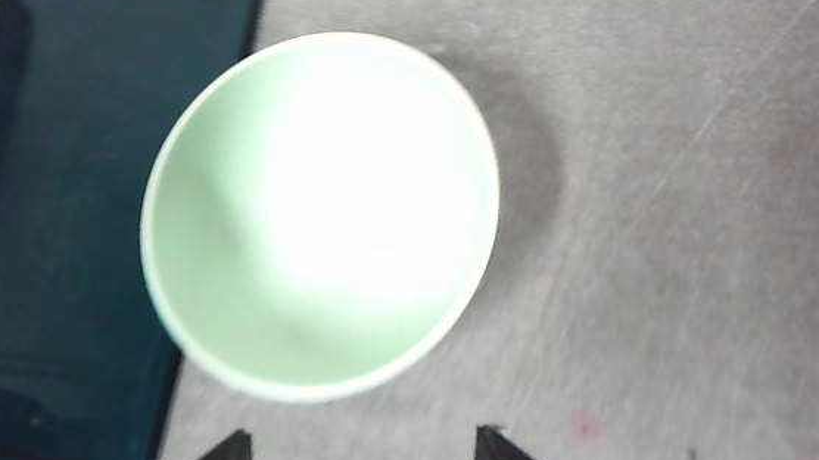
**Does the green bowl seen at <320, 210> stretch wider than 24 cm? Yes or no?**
no

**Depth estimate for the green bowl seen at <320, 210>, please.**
approximately 306 mm

